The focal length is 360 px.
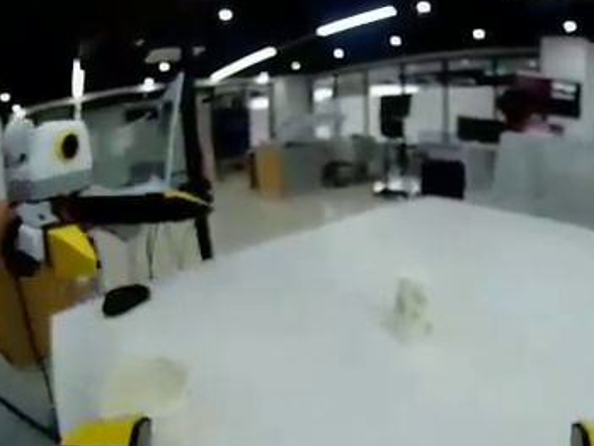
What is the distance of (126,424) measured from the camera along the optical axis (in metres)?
0.091

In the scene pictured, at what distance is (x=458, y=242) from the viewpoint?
74.2cm

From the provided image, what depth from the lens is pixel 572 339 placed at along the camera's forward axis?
1.126 ft

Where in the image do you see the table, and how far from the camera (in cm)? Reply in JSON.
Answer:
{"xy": [475, 414], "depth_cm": 27.1}

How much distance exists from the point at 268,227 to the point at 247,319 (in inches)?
135.39

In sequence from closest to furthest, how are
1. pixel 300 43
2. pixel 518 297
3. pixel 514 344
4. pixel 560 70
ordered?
1. pixel 514 344
2. pixel 518 297
3. pixel 560 70
4. pixel 300 43

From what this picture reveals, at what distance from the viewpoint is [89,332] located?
1.630ft

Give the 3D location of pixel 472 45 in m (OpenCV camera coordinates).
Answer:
(2.650, -2.972, 4.795)

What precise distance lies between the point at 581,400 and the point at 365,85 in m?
6.172

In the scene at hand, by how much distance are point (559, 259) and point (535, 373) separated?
0.413 meters

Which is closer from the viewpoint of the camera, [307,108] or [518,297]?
[518,297]

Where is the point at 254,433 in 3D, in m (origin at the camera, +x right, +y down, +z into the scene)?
(-0.046, 0.191, 0.291)

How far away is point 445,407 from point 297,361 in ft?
0.582

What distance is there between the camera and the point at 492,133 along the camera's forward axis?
168.96 inches

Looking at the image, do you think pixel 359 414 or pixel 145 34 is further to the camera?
pixel 145 34

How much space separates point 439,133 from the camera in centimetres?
529.3

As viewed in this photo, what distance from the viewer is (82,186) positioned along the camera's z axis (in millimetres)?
285

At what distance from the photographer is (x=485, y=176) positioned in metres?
1.942
